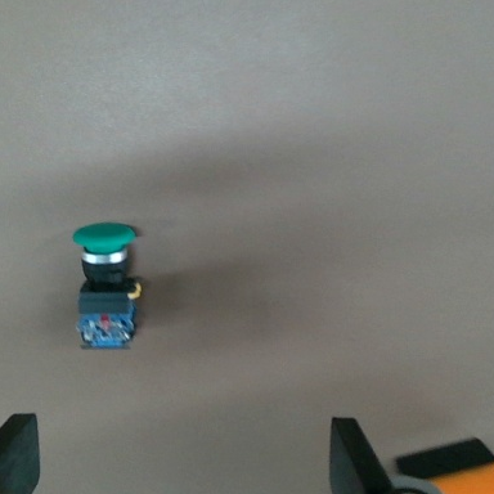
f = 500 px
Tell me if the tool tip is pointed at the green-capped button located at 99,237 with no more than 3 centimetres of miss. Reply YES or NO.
NO

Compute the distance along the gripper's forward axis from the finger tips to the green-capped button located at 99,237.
15.7 centimetres

